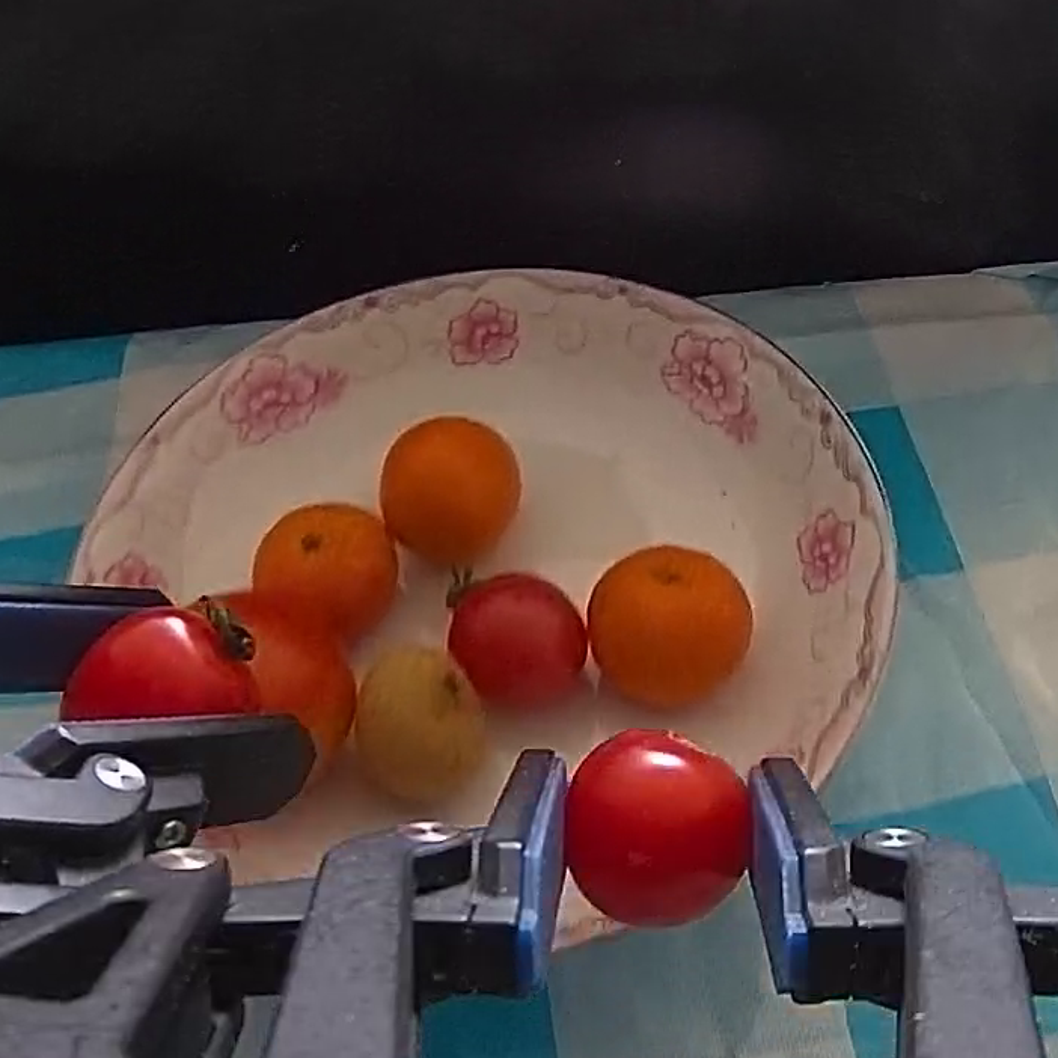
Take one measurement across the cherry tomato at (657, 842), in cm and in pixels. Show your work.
Real size: about 2.4 cm
Opposite edges: (657, 731), (657, 926)
Apparent size = 926 - 731 = 195 px
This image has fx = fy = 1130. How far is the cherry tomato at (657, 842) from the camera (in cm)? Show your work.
Distance = focal length * real size / apparent size = 1130 * 2.4 / 195 = 13.9 cm
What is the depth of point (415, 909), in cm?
8.7
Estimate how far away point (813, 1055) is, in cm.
19.5
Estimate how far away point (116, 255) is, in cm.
31.3
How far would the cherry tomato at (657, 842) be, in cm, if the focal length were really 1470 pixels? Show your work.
Distance = focal length * real size / apparent size = 1470 * 2.4 / 195 = 18.1 cm
